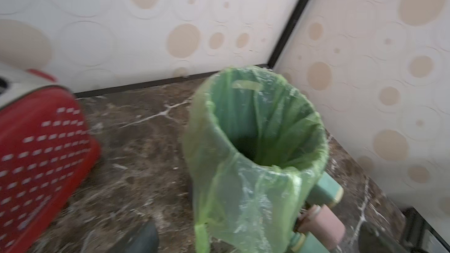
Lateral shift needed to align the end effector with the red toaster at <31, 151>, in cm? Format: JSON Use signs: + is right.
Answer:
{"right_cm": -26.5}
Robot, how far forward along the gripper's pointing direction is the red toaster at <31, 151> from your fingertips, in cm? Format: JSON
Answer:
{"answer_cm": 13.7}
